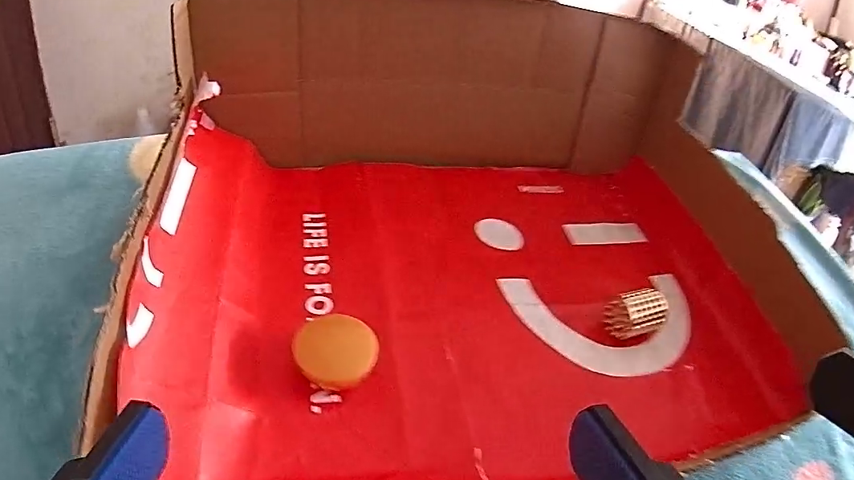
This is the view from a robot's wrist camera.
Q1. Tell me if the orange disc at (336,347) would slide into a 80 millimeters opening without touching the sides. (yes/no)
A1. Yes.

